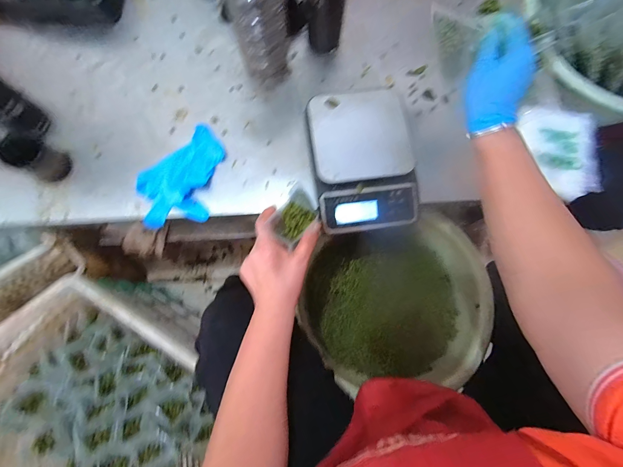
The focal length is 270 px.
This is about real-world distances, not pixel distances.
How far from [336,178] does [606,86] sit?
0.531 meters

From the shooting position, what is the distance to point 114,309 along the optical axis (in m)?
0.525

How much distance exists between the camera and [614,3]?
416mm

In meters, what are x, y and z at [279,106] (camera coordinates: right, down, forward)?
(-0.055, -0.219, 0.469)

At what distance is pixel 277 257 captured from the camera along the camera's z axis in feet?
1.100

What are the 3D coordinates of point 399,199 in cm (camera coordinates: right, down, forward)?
(13.0, -5.0, 40.6)

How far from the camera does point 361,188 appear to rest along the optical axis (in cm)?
40.2

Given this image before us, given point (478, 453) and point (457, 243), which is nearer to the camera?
point (478, 453)

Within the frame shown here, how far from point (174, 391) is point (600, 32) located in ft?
3.161

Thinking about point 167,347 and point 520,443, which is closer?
point 520,443

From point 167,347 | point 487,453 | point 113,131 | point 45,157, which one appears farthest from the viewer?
point 167,347

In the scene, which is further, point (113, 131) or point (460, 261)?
point (460, 261)

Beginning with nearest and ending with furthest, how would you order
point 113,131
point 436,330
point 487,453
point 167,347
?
point 487,453 < point 113,131 < point 167,347 < point 436,330

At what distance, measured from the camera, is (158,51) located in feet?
1.610

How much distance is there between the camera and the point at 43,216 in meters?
0.416

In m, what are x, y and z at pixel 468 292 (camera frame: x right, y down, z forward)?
(0.312, 0.116, 0.543)

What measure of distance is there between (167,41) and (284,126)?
0.911ft

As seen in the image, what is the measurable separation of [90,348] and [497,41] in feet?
2.528

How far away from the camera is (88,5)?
47.5 centimetres

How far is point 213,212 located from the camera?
0.426 metres

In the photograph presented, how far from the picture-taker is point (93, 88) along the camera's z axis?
471mm

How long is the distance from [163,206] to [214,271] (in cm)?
45.6

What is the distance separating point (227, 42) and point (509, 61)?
0.448m
